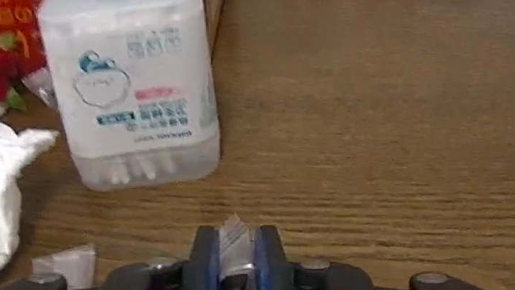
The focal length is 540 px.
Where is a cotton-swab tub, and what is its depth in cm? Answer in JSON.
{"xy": [128, 82], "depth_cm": 20.3}
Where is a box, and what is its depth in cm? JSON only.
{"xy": [3, 15], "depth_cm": 29.3}
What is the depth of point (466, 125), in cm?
25.3
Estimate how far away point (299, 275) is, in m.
0.10
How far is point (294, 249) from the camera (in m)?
0.20
